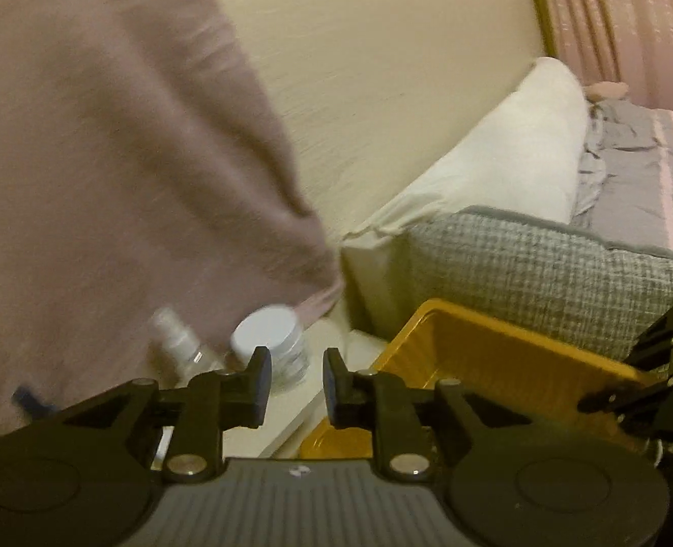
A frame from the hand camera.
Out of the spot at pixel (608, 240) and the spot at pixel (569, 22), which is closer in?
The spot at pixel (608, 240), I think.

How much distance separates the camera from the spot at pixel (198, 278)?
The depth is 30.7 centimeters.

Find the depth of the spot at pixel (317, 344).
About 37.3 centimeters.

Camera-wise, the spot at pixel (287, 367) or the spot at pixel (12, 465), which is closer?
I'd say the spot at pixel (12, 465).

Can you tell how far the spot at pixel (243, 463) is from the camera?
Around 6.1 centimeters.

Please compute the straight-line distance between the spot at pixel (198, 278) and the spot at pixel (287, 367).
10.7 centimeters

